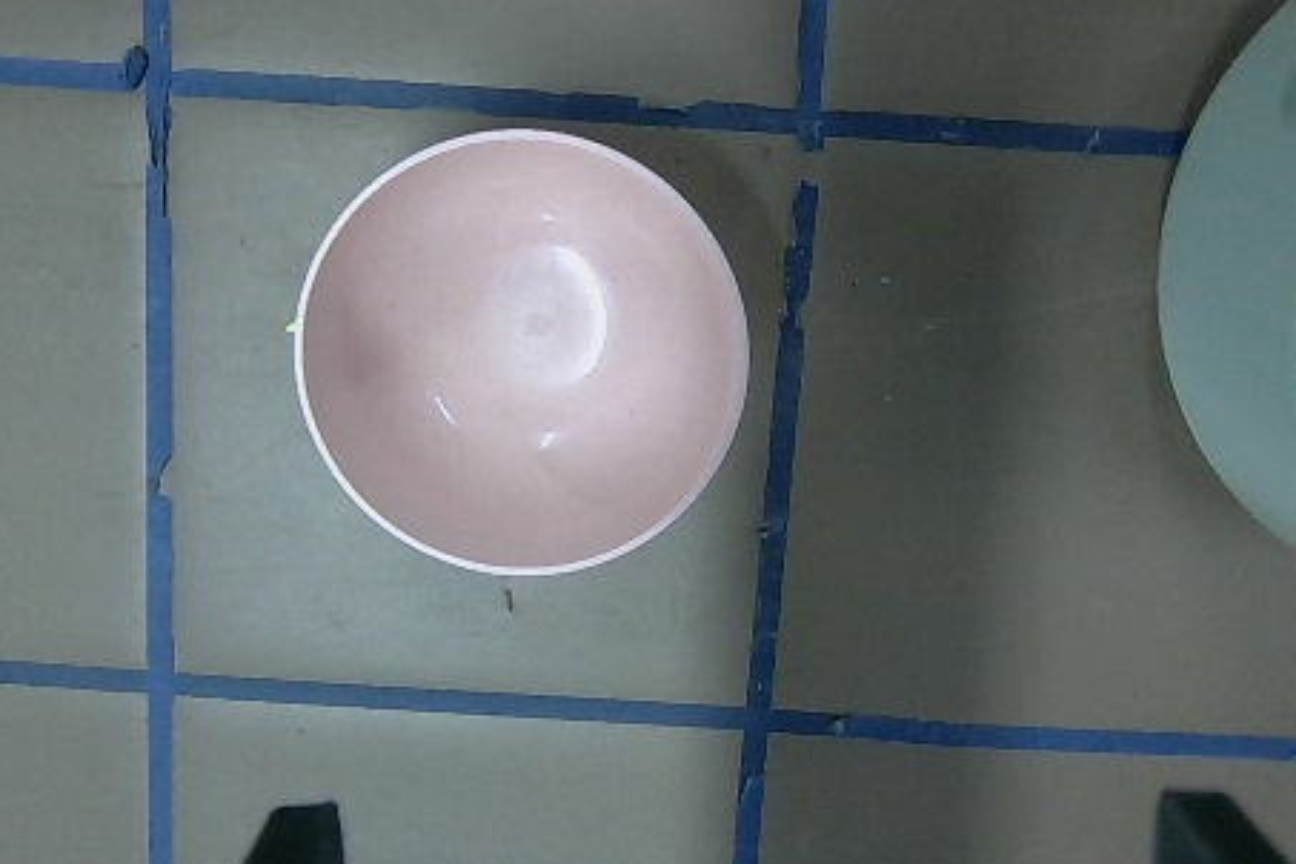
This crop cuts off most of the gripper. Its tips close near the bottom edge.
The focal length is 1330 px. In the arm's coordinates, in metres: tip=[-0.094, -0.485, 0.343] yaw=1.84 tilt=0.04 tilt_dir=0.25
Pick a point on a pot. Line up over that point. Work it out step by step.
Pot: at (1245, 327)
Spot straight below the gripper: (679, 391)
Error right in the image ~ 0.173 m
Error up in the image ~ 0.026 m
Image right, in the arm's axes = (cos(yaw), sin(yaw)) = (cos(1.84), sin(1.84)) = (-0.266, 0.964)
Image up, in the arm's axes = (-sin(yaw), cos(yaw)) = (-0.964, -0.266)
Move = error right * image right + error up * image up = 0.173 * (-0.266, 0.964) + 0.026 * (-0.964, -0.266) = (-0.071, 0.160) m
Goal = tip + move = (-0.094, -0.485) + (-0.071, 0.160) = (-0.165, -0.325) m
Length of the move = sqrt((-0.071)**2 + 0.160**2) = 0.175 m
Already lined up (within 0.02 m)? 0.175 >= 0.02, so no
